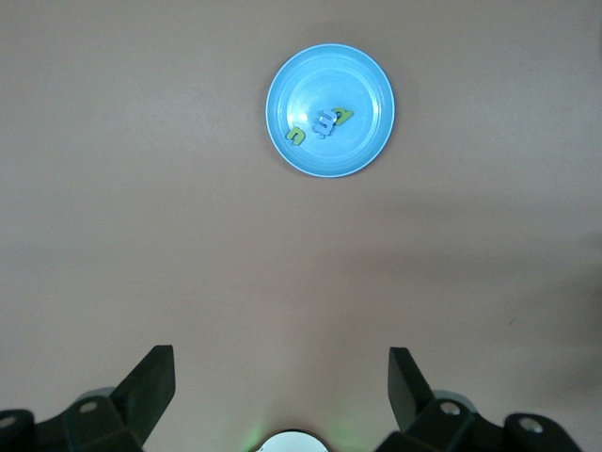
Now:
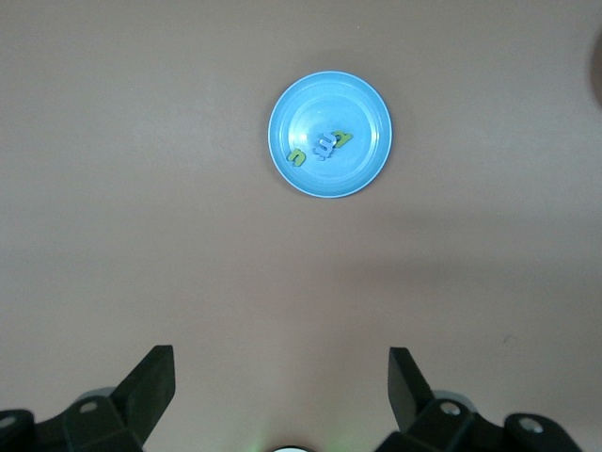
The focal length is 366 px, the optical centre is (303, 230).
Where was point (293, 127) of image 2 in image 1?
[292, 104]
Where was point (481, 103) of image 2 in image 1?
[488, 76]
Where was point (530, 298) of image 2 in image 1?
[536, 279]
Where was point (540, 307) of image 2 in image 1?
[547, 289]
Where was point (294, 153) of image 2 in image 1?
[293, 132]
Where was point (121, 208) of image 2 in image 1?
[116, 191]
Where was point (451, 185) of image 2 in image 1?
[456, 163]
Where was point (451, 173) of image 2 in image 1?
[456, 151]
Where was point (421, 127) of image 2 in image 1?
[425, 103]
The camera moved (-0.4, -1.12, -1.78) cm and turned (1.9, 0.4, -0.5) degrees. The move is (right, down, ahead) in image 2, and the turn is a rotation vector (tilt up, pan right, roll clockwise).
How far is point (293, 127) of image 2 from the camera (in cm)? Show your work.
Match in image 1: (292, 104)
Lens distortion: small
Without the rotation = (292, 104) rotated by (-1.9, -0.4, 0.5) degrees = (291, 117)
Disparity in y = 117 - 127 = -10 px
Pixels from centre = 117 - 230 = -113 px
Depth = (focal length * move down - pixels from centre * move ahead) / disparity = (366 * (-1.12) - (-113) * (-1.78)) / (-10) = (-409.92 - 201.14) / (-10) = -611.06 / (-10) = 61.1 cm
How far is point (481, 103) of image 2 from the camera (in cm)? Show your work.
Match in image 1: (488, 76)
Lens distortion: small
Without the rotation = (488, 76) rotated by (-1.9, -0.4, 0.5) degrees = (484, 92)
Disparity in y = 92 - 103 = -11 px
Pixels from centre = 92 - 230 = -138 px
Depth = (focal length * move down - pixels from centre * move ahead) / disparity = (366 * (-1.12) - (-138) * (-1.78)) / (-11) = (-409.92 - 245.64) / (-11) = -655.56 / (-11) = 59.6 cm
